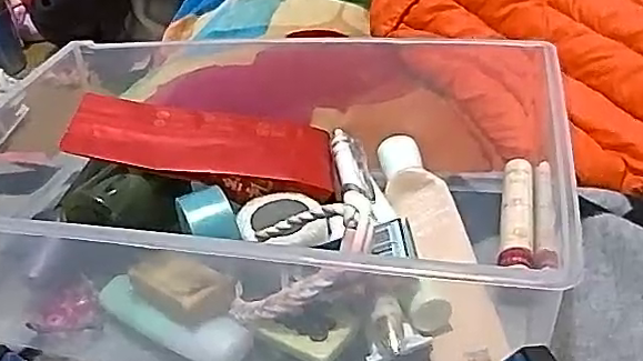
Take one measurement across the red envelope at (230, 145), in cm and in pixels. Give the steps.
Real size ≈ 12.6 cm
Edge pixels: (69, 121), (329, 161)
Size in the image = √((329 − 69)² + (161 − 121)²) = 263 px
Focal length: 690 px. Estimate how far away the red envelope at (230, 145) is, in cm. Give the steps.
Distance = focal length × real size ÷ size in the image = 690 × 12.6 ÷ 263 = 33.1 cm
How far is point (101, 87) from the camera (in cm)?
38.0
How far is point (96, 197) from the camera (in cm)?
29.5
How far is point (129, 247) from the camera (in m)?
0.216
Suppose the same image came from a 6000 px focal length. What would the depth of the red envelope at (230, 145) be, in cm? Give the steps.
Distance = focal length × real size ÷ size in the image = 6000 × 12.6 ÷ 263 = 287.5 cm
